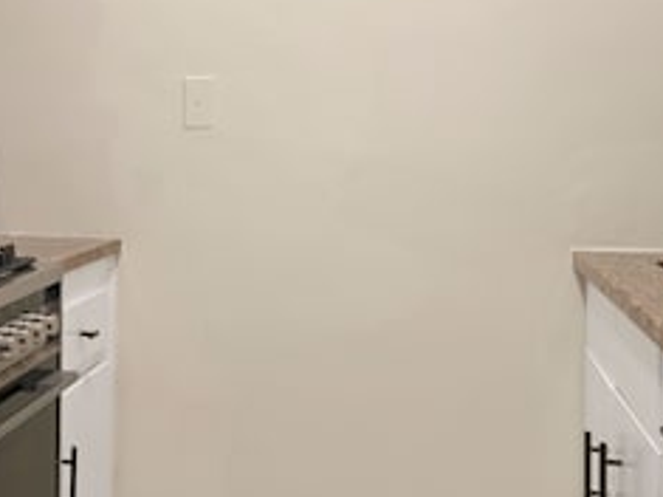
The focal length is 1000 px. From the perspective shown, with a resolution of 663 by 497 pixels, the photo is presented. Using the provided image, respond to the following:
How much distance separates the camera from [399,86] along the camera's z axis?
7.79 ft

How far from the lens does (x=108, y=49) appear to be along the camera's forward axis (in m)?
2.40

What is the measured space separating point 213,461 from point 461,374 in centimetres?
62

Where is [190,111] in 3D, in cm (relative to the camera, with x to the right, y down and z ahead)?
(-34, -33, 240)

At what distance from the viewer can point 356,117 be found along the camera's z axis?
239 centimetres

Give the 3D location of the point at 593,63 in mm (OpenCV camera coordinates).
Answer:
(565, -415, 2348)

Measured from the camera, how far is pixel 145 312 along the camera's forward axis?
8.05 feet

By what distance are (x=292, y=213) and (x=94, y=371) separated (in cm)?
59

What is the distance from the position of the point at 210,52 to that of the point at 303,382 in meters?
0.82

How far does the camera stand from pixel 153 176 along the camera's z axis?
2422mm

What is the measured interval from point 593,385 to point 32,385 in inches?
45.6

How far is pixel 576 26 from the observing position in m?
2.34

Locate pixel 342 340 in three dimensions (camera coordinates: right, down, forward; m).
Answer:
(0.02, 0.21, 2.44)

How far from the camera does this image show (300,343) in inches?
96.2

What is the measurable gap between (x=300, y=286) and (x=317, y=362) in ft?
0.60

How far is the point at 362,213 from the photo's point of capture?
94.8 inches

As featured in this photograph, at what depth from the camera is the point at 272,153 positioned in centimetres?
240

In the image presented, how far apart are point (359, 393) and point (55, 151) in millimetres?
936
